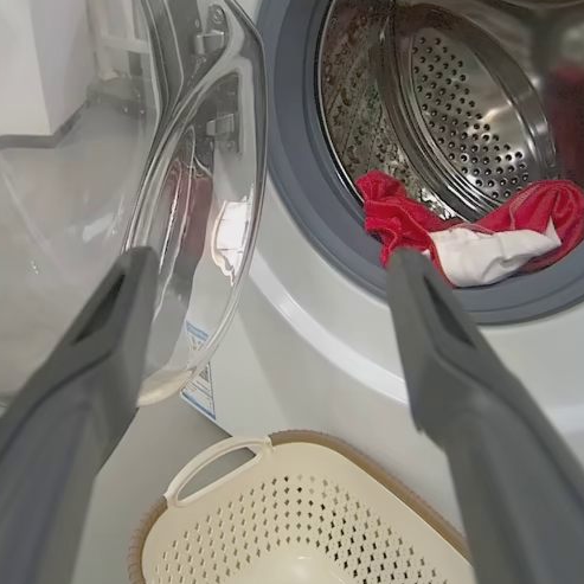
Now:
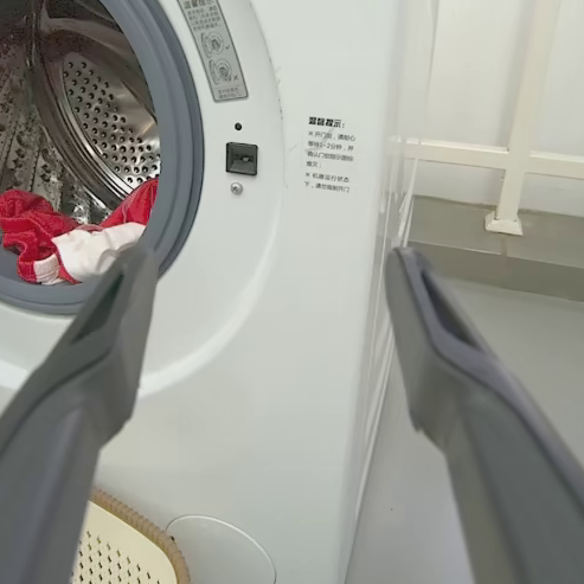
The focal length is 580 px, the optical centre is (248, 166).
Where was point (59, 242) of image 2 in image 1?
[438, 238]
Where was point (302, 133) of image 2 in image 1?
out of view
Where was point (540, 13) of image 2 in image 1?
out of view
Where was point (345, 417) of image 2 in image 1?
out of view
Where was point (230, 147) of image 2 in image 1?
out of view
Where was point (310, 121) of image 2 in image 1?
out of view
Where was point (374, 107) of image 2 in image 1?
out of view
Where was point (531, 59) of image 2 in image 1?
out of view
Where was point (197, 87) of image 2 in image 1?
out of view
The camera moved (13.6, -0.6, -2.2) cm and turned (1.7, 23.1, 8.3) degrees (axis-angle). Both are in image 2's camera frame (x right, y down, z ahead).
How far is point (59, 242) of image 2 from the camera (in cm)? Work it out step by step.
In image 1: (438, 238)
Lens distortion: small
With the camera's turn undone = (438, 238) rotated by (-1.7, -23.1, -8.3) degrees = (208, 241)
Parallax in x = 208 - 59 = 149 px
Pixels from centre = 208 - 248 = -40 px
Depth = (focal length * move right - pixels from centre * move ahead) / parallax = (580 * 13.6 - (-40) * (-2.2)) / 149 = (7888 - 88) / 149 = 7800 / 149 = 52.3 cm
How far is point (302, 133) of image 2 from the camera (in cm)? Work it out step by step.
In image 1: out of view, so can't triangulate
Estimated depth: about 35.4 cm
